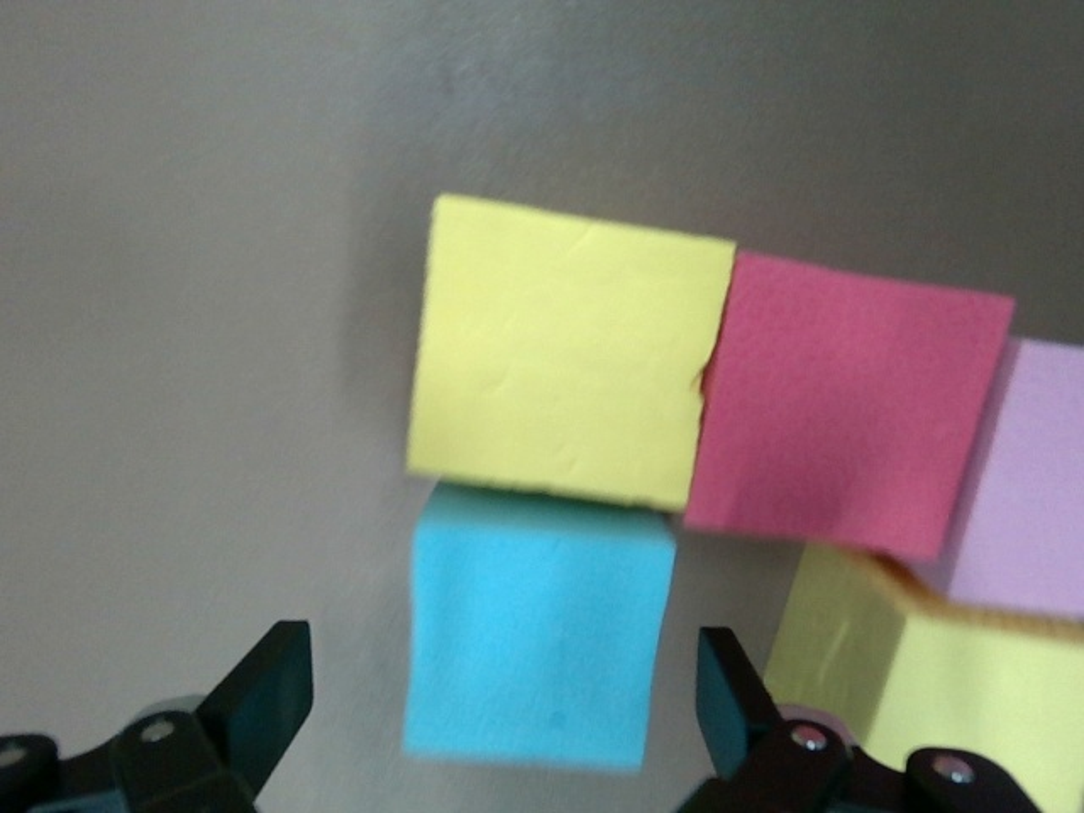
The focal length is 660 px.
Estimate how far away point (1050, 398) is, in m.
0.134
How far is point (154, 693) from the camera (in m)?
0.223
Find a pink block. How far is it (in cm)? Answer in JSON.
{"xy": [852, 403], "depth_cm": 14.0}
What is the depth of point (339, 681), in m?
0.222
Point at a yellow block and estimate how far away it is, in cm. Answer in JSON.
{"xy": [932, 695], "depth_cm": 15.5}
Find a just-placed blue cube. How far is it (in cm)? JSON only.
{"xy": [534, 636], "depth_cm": 14.8}
